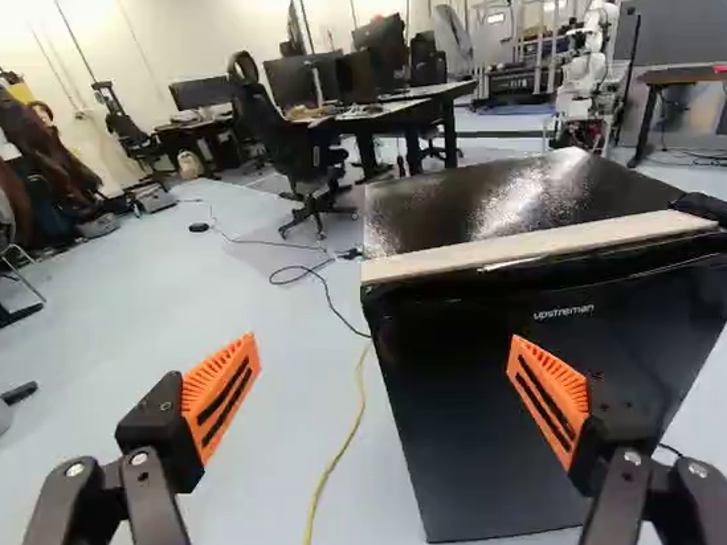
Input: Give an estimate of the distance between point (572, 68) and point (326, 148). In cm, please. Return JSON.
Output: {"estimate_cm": 192.0}
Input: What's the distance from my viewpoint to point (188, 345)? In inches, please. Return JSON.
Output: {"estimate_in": 66.1}
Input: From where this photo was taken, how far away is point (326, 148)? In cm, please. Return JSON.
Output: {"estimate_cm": 218.4}
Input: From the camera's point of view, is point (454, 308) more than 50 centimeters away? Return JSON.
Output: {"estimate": false}
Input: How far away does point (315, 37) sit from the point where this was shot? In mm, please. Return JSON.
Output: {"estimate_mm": 5294}
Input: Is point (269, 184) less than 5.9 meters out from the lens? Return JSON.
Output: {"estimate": true}
